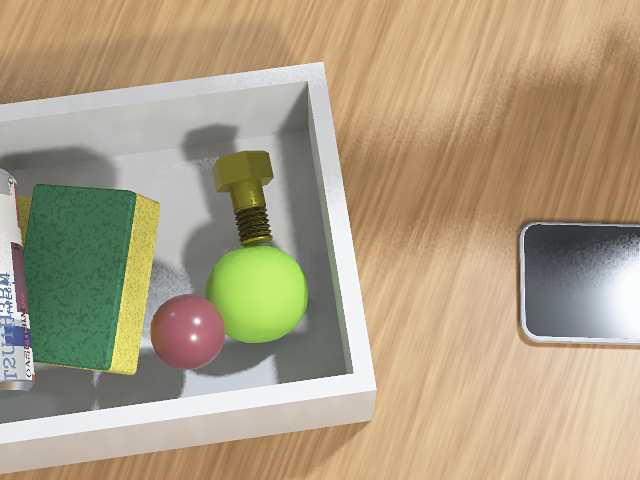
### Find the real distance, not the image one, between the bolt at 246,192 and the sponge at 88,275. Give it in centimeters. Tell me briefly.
10.4cm or so.

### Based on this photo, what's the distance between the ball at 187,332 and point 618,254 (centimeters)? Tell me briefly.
approx 27.1cm

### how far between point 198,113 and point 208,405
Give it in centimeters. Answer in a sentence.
I'd say 18.7cm.

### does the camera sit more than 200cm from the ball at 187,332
No.

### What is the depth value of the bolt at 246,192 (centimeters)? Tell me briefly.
Approximately 86.8cm.

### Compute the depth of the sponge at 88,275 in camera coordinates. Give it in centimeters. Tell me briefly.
About 83.4cm.

